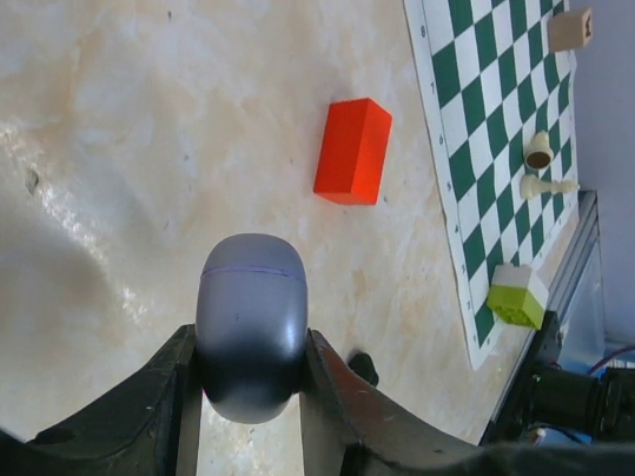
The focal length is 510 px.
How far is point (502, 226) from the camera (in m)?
0.47
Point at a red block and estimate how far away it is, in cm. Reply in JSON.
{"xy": [359, 123], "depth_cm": 25.9}
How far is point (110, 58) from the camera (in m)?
0.18
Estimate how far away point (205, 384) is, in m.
0.12
